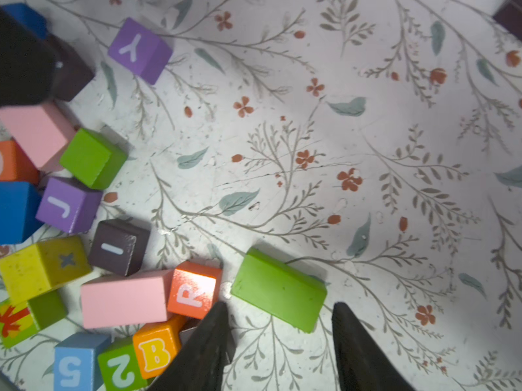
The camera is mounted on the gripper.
Operator: From this vantage point, how far off is the green block @ (x=285, y=292)? Report lengths in millimetres. Roughly is fine. Reply in plain English.
Robot: 146 millimeters.
Operator: From this vantage point, how far off is the purple block @ (x=140, y=50)? Report lengths in millimetres. Roughly is fine. Reply in plain English.
Robot: 153 millimeters.
Operator: What would the green block @ (x=285, y=292) measure tip to tip? Report lengths in millimetres. Roughly is fine. Reply in plain English.
Robot: close to 59 millimeters
